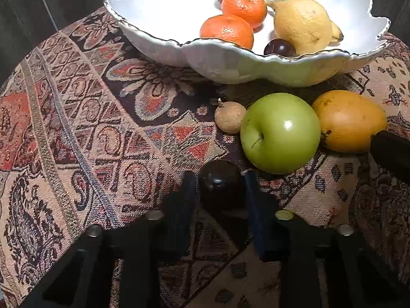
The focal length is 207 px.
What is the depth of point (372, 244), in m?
0.093
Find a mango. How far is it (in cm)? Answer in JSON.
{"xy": [349, 121], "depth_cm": 11.3}
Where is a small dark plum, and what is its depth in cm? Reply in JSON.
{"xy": [221, 185], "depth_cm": 10.7}
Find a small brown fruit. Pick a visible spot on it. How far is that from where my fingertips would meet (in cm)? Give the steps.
Where the fingertips would meet: at (218, 178), depth ≈ 13.1 cm
Small brown fruit: at (230, 118), depth ≈ 13.3 cm
Forward = object depth − fingertip depth = 13.3 − 13.1 = 0.2 cm
Right of the fingertips ≈ 0.8 cm
Down from the fingertips ≈ -3.8 cm
Total distance = √(forward² + right² + down²) = √(0.2² + 0.8² + (-3.8)²) = 3.9 cm
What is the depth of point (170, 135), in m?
0.143
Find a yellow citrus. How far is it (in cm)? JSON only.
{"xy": [302, 24], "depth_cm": 14.2}
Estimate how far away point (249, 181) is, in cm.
10.7
